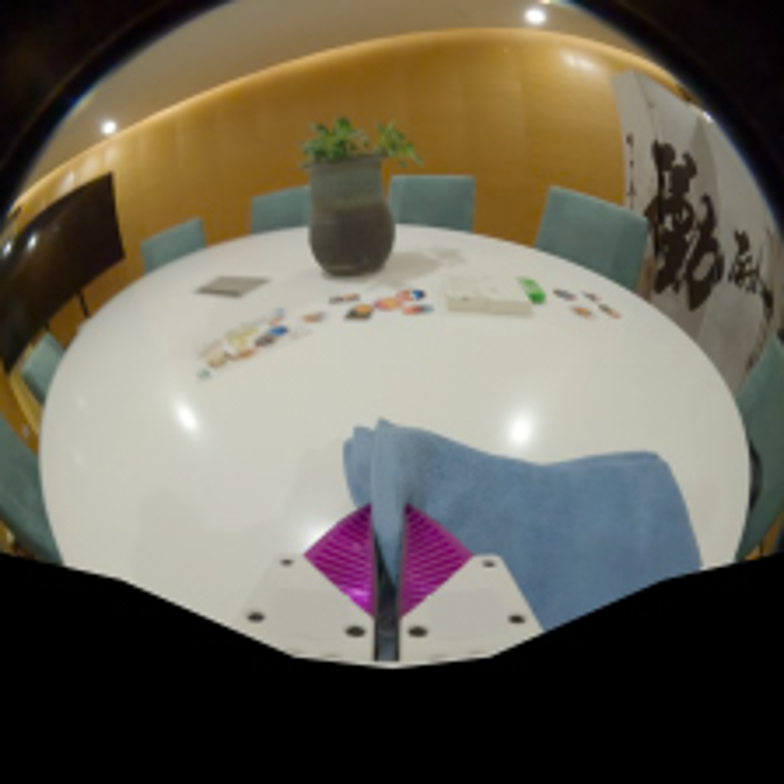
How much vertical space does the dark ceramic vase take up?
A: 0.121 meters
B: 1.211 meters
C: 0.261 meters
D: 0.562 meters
C
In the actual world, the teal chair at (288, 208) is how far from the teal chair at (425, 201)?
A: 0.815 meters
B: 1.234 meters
A
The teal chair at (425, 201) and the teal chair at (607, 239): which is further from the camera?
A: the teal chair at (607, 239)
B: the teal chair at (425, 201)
B
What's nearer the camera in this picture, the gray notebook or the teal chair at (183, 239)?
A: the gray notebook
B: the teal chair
A
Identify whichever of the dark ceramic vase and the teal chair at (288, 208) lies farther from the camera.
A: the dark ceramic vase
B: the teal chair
B
